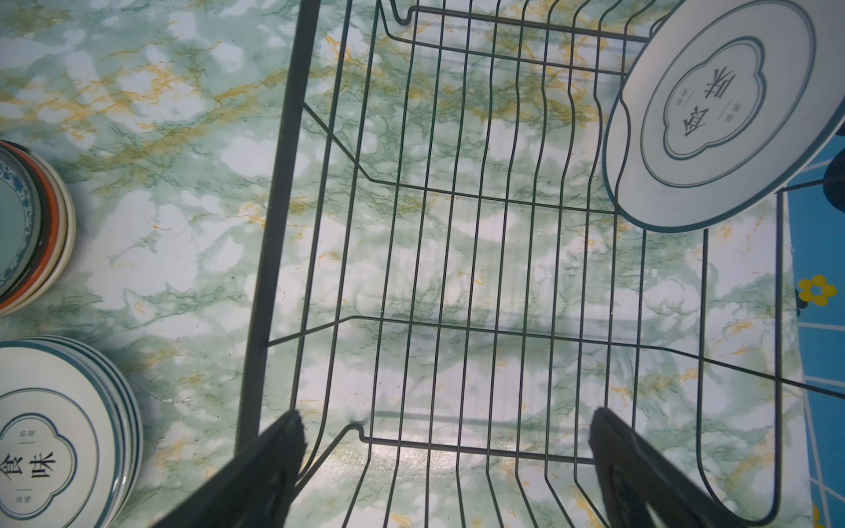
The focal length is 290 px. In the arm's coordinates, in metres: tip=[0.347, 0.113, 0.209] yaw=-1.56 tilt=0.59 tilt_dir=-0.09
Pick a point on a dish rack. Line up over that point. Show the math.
Dish rack: at (450, 353)
Where the gripper would land: (427, 341)
Gap right in the image: about 0.023 m
Gap up in the image: about -0.010 m
Image right, in the arm's axes = (cos(yaw), sin(yaw)) = (cos(-1.56), sin(-1.56)) = (0.011, -1.000)
Image up, in the arm's axes = (-sin(yaw), cos(yaw)) = (1.000, 0.011)
Move = gap right * image right + gap up * image up = 0.023 * (0.011, -1.000) + (-0.010) * (1.000, 0.011) = (-0.010, -0.023) m
Goal = tip + move = (0.347, 0.113) + (-0.010, -0.023) = (0.337, 0.090) m
Length of the move = sqrt((-0.010)^2 + (-0.023)^2) = 0.025 m
Lined up before moving (within 0.02 m)? 0.025 >= 0.02, so no
